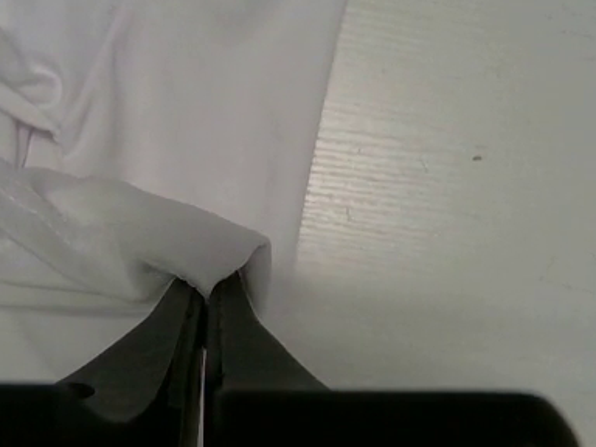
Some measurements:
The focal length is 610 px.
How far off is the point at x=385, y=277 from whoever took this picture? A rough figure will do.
about 23 cm
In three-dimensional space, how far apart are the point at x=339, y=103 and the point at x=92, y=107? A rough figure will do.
about 9 cm
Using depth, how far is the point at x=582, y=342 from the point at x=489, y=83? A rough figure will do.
about 10 cm
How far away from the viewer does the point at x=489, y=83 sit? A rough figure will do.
about 23 cm
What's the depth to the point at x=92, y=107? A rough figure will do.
about 22 cm
